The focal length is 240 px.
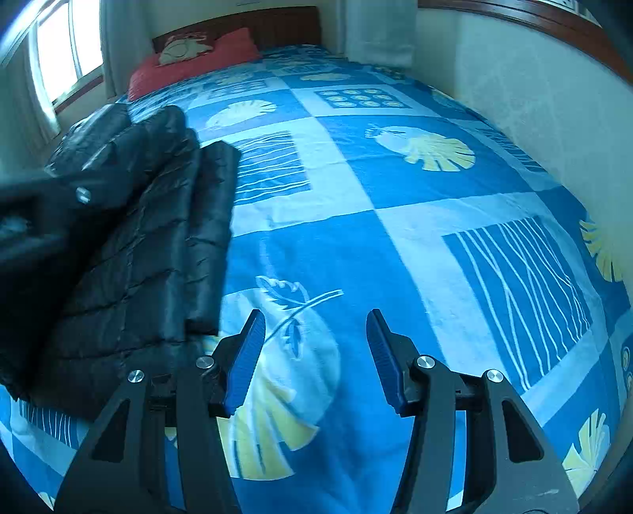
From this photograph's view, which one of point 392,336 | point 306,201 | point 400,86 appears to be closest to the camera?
point 392,336

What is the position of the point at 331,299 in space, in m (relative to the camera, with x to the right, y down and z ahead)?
(0.009, 0.028, 0.146)

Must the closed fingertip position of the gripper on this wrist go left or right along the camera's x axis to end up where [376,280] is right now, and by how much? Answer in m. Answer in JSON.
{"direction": "right", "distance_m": 0.037}

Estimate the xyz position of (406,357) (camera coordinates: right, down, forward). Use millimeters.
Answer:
(32, 37, 77)

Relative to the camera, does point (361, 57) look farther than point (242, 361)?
Yes

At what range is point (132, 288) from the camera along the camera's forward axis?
131 millimetres

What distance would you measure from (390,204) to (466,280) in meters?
0.089

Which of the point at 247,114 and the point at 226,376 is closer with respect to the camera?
the point at 226,376

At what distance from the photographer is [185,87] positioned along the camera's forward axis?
0.682m

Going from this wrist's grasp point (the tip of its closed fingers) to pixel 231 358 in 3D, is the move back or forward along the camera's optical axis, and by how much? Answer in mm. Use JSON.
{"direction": "back", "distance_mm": 53}

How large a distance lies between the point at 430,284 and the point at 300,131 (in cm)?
24.9

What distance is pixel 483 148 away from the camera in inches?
10.39

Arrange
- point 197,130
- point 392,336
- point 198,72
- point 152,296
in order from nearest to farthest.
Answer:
point 392,336, point 152,296, point 197,130, point 198,72

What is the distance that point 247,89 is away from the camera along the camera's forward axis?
48.2 cm

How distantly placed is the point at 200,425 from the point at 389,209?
0.190m

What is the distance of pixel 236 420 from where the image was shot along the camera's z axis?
4.09 inches

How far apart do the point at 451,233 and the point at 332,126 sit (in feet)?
0.714

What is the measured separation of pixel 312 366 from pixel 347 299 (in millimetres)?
46

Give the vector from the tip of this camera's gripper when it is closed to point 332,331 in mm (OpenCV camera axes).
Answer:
(7, 8, 5)

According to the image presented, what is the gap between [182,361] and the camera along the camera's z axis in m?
0.110

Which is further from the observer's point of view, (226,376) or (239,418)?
(239,418)

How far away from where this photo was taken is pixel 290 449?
94 millimetres

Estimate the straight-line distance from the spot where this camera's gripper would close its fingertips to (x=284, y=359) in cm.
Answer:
3.0

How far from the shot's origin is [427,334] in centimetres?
12.8

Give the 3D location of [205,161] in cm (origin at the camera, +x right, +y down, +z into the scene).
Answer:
(-11.4, -9.5, 21.6)

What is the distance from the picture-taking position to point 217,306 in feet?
0.465

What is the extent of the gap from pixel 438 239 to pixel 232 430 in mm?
189
